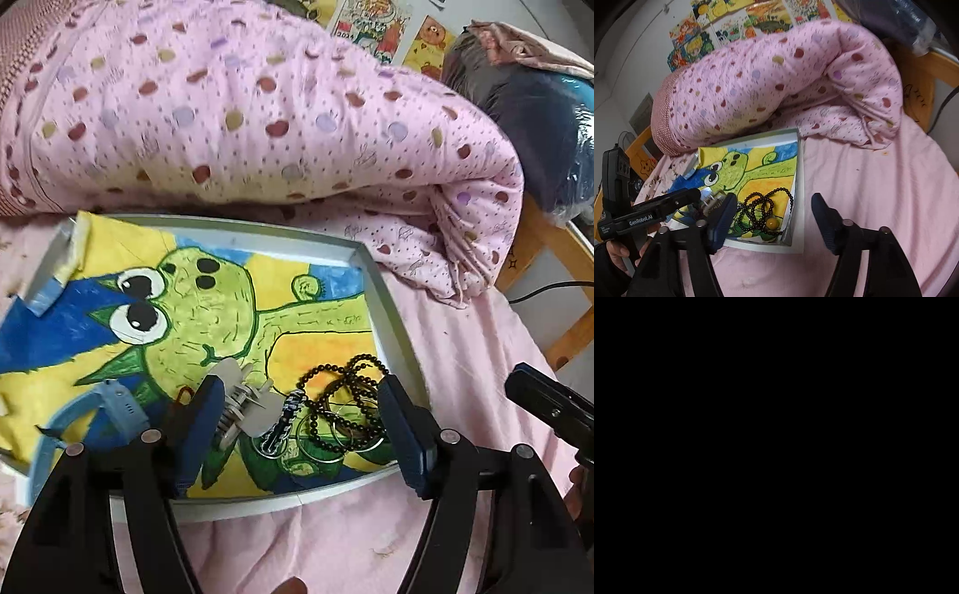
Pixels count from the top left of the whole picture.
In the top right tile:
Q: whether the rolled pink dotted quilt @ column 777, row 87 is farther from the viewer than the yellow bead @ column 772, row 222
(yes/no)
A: yes
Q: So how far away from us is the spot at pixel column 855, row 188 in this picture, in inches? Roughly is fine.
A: ~8 inches
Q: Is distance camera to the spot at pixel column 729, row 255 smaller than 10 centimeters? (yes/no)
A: no
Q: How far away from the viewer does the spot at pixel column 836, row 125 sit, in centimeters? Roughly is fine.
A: ~27 centimeters
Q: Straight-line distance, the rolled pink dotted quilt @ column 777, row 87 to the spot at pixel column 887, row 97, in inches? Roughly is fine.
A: ~8 inches
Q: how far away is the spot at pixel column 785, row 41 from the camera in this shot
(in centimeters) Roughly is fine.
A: ~18 centimeters
